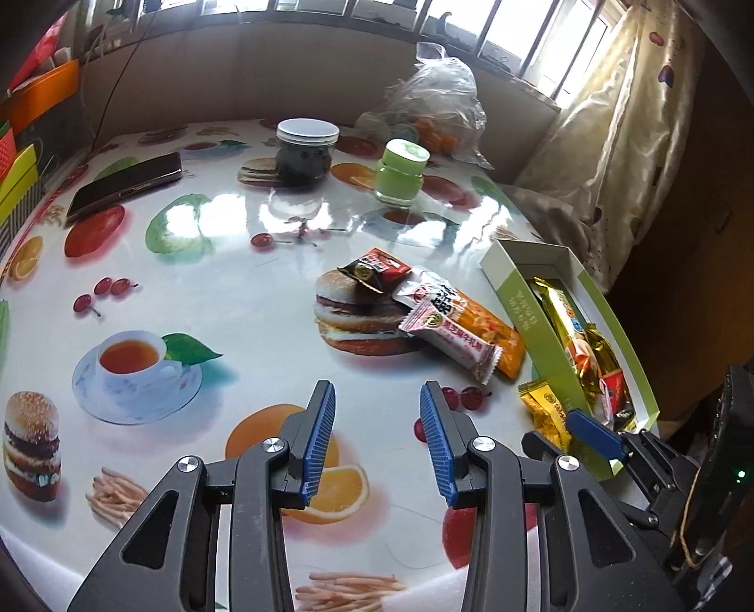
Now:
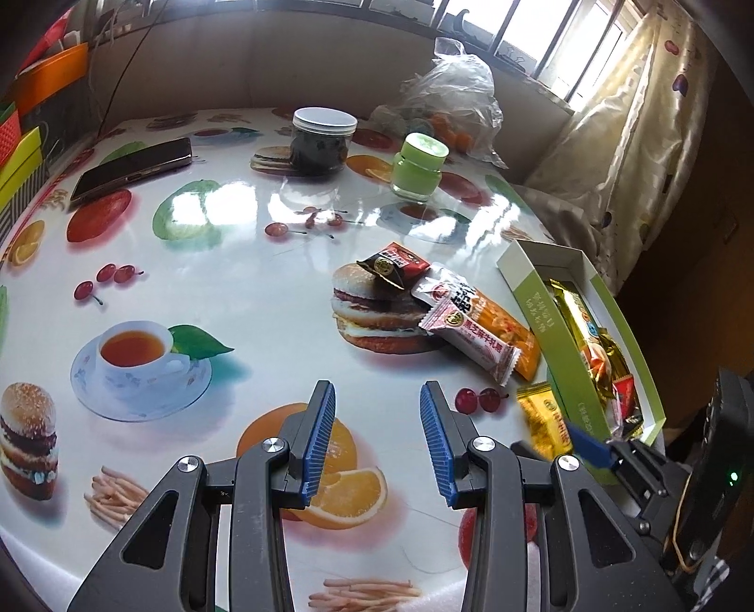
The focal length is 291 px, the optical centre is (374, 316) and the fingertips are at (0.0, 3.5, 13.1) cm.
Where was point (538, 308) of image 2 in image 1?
[521, 306]
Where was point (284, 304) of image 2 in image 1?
[270, 311]
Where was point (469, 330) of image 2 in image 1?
[448, 330]
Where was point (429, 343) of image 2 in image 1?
[410, 345]
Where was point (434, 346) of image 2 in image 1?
[414, 347]
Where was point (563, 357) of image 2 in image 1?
[547, 353]
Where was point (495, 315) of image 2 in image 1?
[476, 315]
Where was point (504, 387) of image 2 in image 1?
[485, 385]
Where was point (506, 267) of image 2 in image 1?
[489, 267]
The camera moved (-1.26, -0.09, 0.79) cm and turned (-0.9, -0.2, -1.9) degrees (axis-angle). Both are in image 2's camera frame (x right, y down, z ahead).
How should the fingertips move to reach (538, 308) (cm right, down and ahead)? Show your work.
In image 1: (521, 306)
Lens distortion: too large to triangulate
Depth ≈ 22.7 cm
Right of the camera ≈ 14.4 cm
Down from the camera ≈ -0.7 cm
Offset = (right, down, depth) - fingertips = (14.4, -0.7, 22.7) - (0.0, 3.5, 13.1) = (14.4, -4.2, 9.6) cm
Between the fingers? no
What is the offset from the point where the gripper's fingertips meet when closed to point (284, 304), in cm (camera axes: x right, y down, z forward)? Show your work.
In image 1: (270, 311)
Lens distortion: too large to triangulate
Depth ≈ 18.4 cm
Right of the camera ≈ -5.9 cm
Down from the camera ≈ -0.8 cm
Offset = (right, down, depth) - fingertips = (-5.9, -0.8, 18.4) - (0.0, 3.5, 13.1) = (-5.9, -4.3, 5.3) cm
Between the fingers? no
